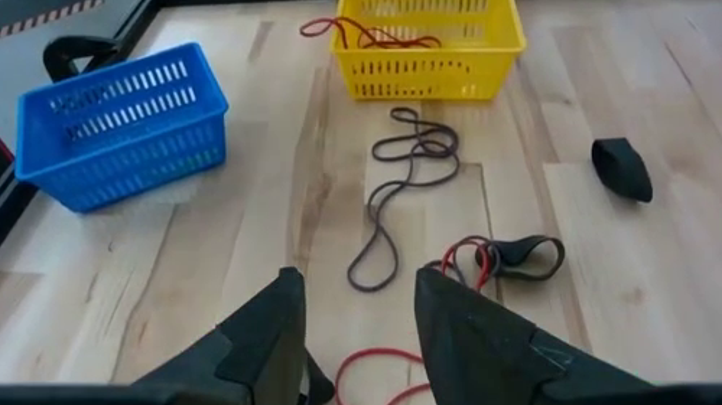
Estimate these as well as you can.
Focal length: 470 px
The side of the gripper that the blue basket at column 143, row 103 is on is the left.
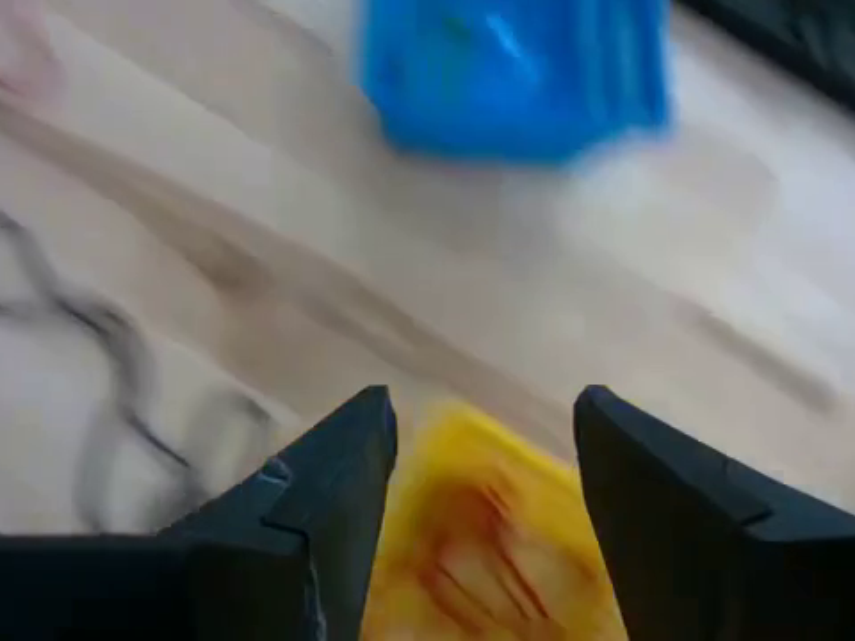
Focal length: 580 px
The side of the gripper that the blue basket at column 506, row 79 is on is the right.
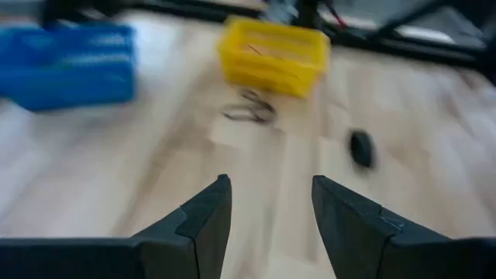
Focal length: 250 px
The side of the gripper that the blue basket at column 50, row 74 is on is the left.
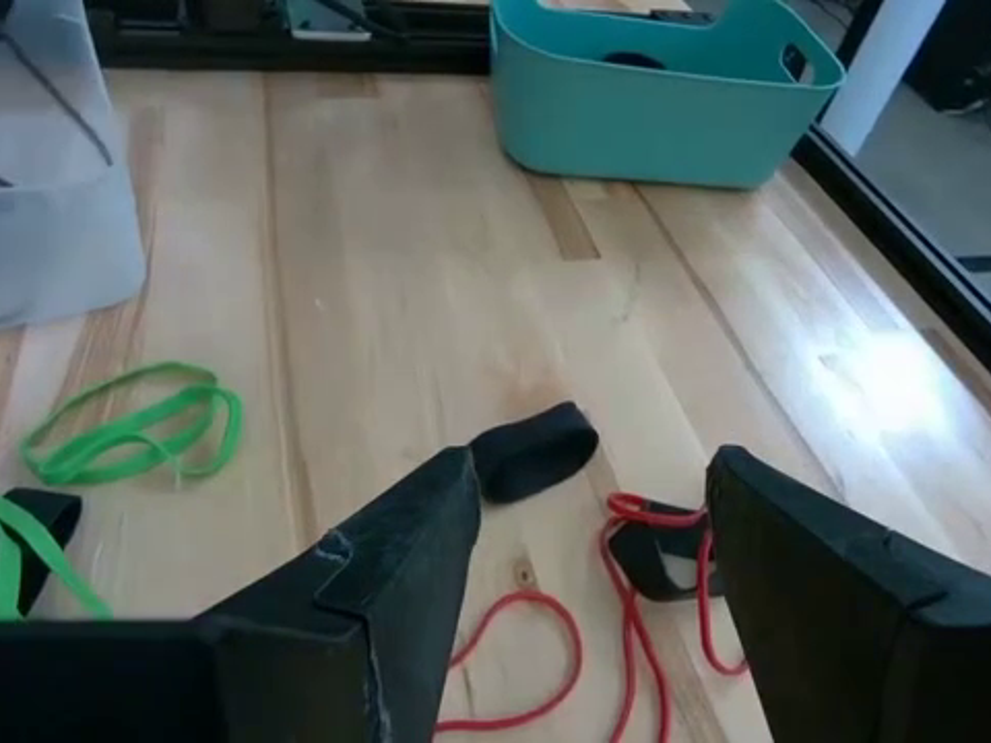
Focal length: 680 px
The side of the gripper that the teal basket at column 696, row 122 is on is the right.
